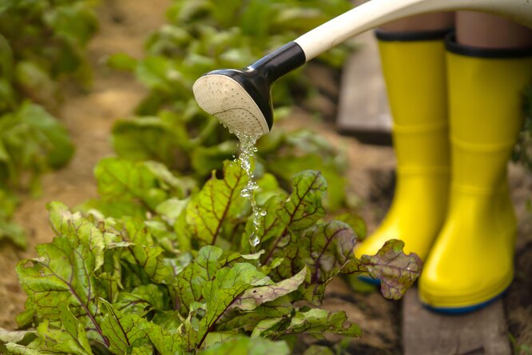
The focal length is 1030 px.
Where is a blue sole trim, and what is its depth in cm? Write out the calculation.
Pixel: (462, 309)
Edge pixels: (424, 307), (506, 292)
Span in pixels = √((506 - 424)² + (307 - 292)²) = 83 px
Actual span ≈ 8.8 cm
Depth = focal length × actual span / span in pixels = 1030 × 8.8 / 83 = 109.2 cm
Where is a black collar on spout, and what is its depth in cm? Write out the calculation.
Pixel: (266, 75)
Edge pixels: (247, 92), (300, 47)
Span in pixels = √((300 - 247)² + (92 - 47)²) = 70 px
Actual span ≈ 5.7 cm
Depth = focal length × actual span / span in pixels = 1030 × 5.7 / 70 = 83.9 cm
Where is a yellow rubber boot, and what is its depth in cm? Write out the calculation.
Pixel: (415, 140)
Edge pixels: (412, 250), (418, 33)
Span in pixels = √((418 - 412)² + (250 - 33)²) = 217 px
Actual span ≈ 24.5 cm
Depth = focal length × actual span / span in pixels = 1030 × 24.5 / 217 = 116.3 cm
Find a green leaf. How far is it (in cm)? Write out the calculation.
Pixel: (65, 269)
Edge pixels: (58, 319), (71, 215)
Span in pixels = √((71 - 58)² + (319 - 215)²) = 105 px
Actual span ≈ 9.5 cm
Depth = focal length × actual span / span in pixels = 1030 × 9.5 / 105 = 93.2 cm
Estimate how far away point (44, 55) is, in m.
1.477
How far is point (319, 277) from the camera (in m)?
0.965
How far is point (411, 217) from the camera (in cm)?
117.5
